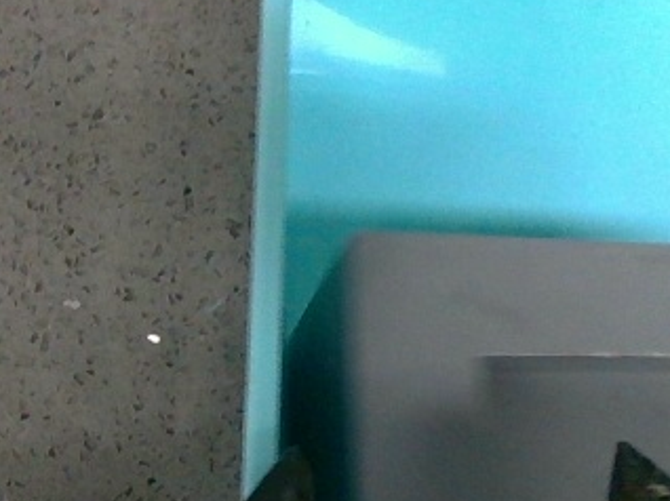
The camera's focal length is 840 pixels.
- distance camera to the point at [247, 78]: 0.239 m
- point-to-point distance the point at [247, 78]–the point at [546, 348]: 0.137 m
- camera range to the point at [34, 165]: 0.221 m
- the point at [102, 17] depth (from camera): 0.239 m
- the point at [668, 327] distance to camera: 0.138 m
- camera depth of the point at [5, 68]: 0.230 m
- the point at [546, 348] range from camera: 0.132 m
- distance from the point at [668, 327] to the point at [5, 68]: 0.180 m
